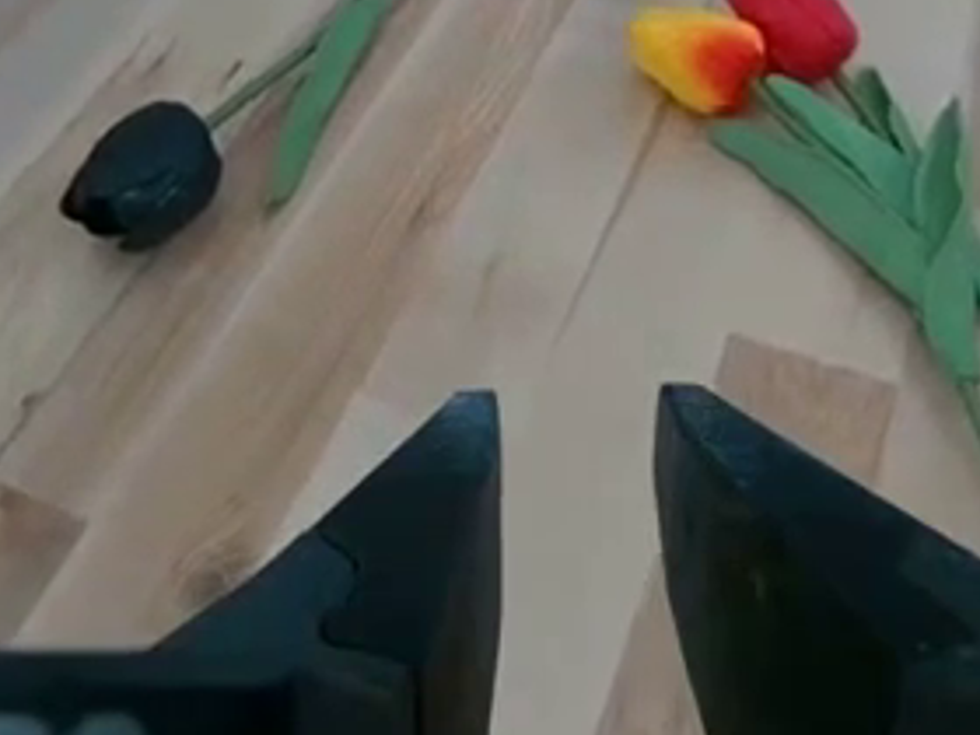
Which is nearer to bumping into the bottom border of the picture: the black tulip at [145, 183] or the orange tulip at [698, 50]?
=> the black tulip
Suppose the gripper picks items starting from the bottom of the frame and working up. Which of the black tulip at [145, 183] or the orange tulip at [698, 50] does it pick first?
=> the black tulip
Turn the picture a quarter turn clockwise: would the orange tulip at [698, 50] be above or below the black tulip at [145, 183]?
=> below
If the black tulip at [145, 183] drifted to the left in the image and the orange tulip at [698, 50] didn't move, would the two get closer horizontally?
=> no
